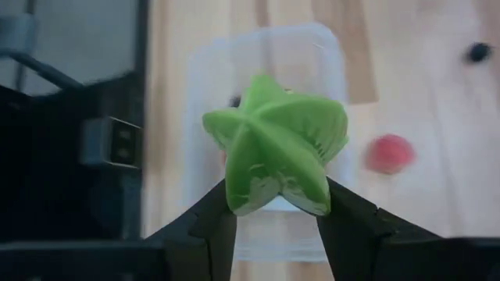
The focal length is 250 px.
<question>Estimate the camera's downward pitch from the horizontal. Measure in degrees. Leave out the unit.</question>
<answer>72</answer>
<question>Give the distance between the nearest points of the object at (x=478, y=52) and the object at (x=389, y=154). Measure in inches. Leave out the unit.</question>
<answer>3.5</answer>
